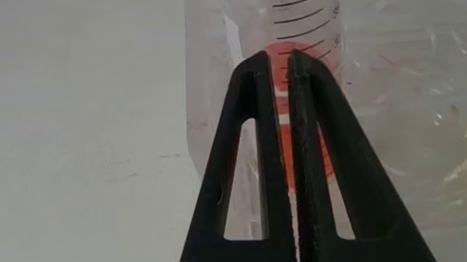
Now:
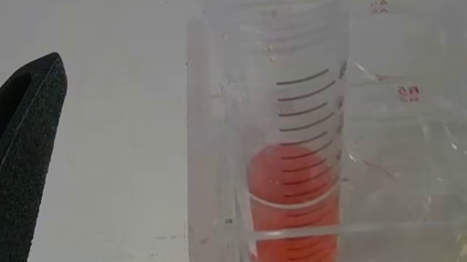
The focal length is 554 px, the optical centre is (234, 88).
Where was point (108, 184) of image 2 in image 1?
[112, 105]
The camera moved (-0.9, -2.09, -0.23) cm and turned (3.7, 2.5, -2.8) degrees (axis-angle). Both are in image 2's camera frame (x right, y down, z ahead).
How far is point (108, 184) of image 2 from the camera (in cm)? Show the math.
In image 1: (112, 105)
Lens distortion: small
With the camera's turn undone = (112, 105) rotated by (-3.7, -2.5, 2.8) degrees = (84, 135)
Parallax in y = 135 - 184 = -49 px
Pixels from centre = 135 - 88 = 47 px
Depth = (focal length * move down - pixels from centre * move ahead) / parallax = (554 * (-2.09) - 47 * (-0.23)) / (-49) = (-1157.86 - (-10.81)) / (-49) = -1147.05 / (-49) = 23.4 cm
